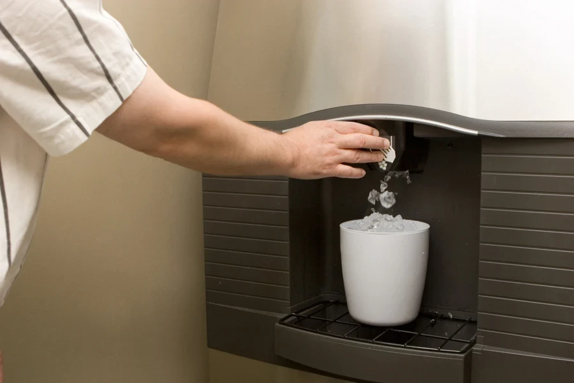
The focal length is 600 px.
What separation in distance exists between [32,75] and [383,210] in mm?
630

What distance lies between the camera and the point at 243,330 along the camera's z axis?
3.40 ft

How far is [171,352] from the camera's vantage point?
1.19 metres

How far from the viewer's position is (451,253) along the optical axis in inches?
37.4

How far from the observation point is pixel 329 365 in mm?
894

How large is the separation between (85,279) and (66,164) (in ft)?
0.65

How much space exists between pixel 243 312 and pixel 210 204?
0.20 m

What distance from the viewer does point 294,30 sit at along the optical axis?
0.92m

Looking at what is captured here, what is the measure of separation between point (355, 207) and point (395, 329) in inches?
8.6

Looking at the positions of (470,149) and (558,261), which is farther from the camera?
(470,149)

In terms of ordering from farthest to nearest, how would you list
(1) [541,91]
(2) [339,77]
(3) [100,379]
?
(3) [100,379] > (2) [339,77] > (1) [541,91]

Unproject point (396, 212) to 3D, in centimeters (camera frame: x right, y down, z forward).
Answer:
(18, 4, 99)

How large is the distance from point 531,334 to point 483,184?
0.21 meters

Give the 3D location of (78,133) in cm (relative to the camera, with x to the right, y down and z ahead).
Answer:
(-19, -5, 54)

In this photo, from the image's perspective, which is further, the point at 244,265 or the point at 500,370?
the point at 244,265

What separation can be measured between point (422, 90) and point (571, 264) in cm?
29

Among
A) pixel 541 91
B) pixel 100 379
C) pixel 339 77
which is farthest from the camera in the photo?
pixel 100 379

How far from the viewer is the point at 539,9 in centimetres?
74

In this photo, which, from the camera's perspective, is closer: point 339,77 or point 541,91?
point 541,91

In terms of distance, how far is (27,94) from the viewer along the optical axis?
521 millimetres

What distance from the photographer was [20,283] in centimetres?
92

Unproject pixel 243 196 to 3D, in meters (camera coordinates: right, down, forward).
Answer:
(-0.07, 0.01, 1.01)

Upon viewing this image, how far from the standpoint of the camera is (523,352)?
2.59 feet
